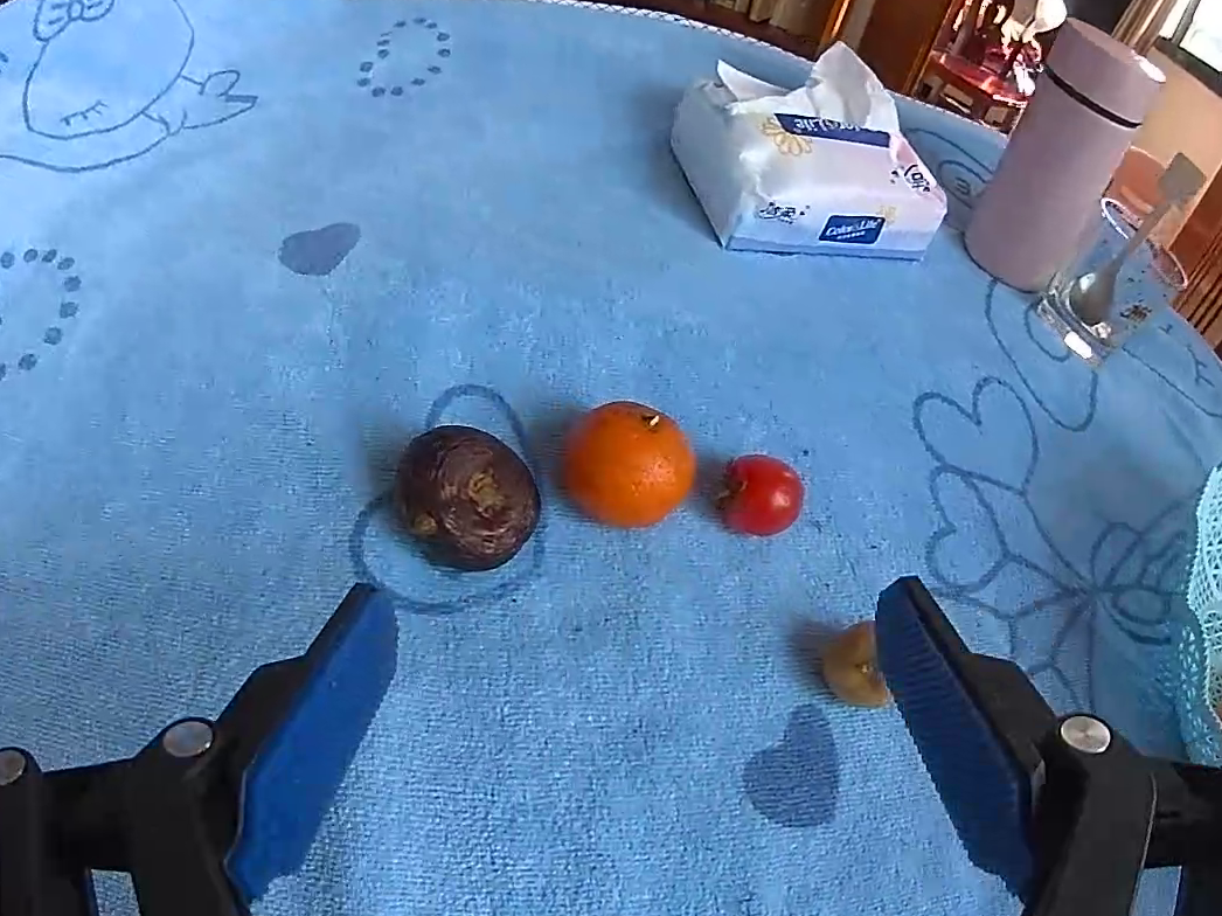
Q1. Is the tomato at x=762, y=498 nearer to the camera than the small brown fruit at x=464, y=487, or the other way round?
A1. The small brown fruit.

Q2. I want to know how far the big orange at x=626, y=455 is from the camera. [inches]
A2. 8.0 inches.

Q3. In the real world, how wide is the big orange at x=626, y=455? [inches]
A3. 1.5 inches.

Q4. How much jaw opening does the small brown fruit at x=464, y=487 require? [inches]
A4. 1.6 inches.

